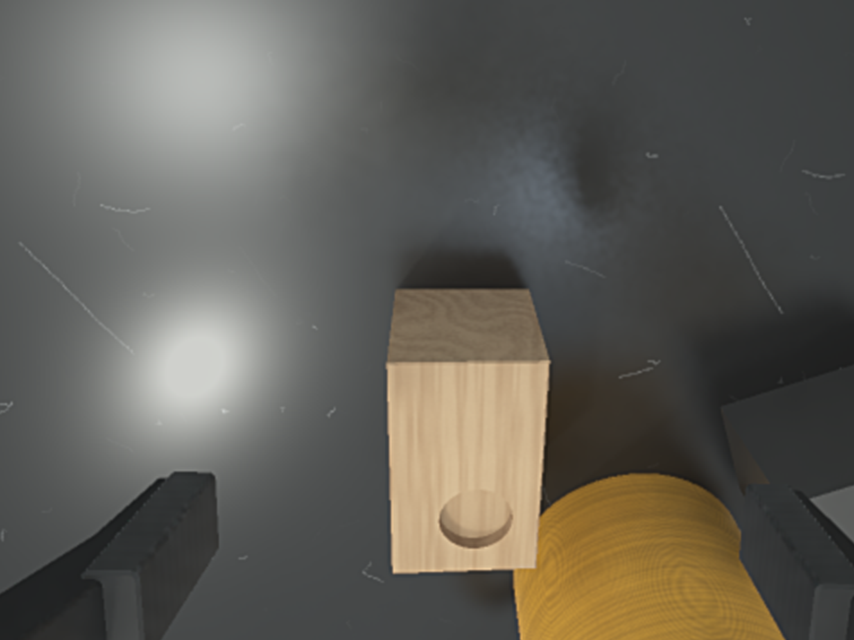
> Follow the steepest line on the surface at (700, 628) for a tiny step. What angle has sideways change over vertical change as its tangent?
0 degrees
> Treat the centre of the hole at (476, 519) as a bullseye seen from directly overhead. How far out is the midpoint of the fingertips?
5 centimeters
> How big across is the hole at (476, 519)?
2 centimeters
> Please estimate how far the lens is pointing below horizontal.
63 degrees
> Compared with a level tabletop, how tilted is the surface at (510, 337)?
90 degrees
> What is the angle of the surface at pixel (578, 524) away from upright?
0 degrees
